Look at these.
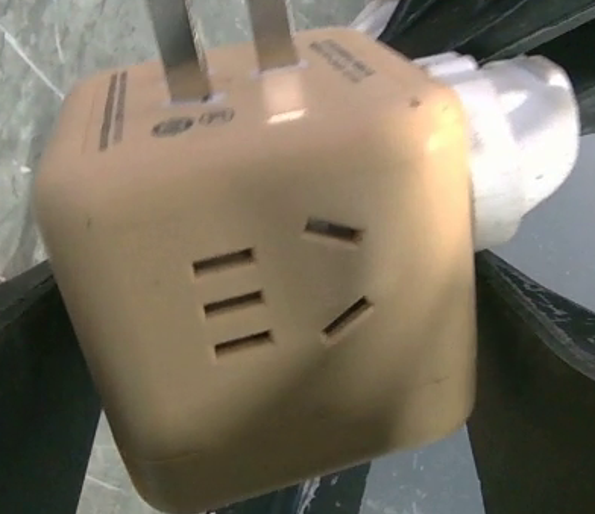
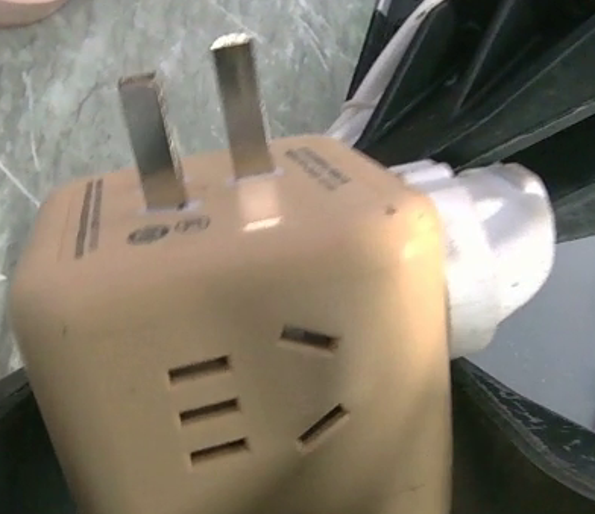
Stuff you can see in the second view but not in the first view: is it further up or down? up
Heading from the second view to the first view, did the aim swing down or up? down
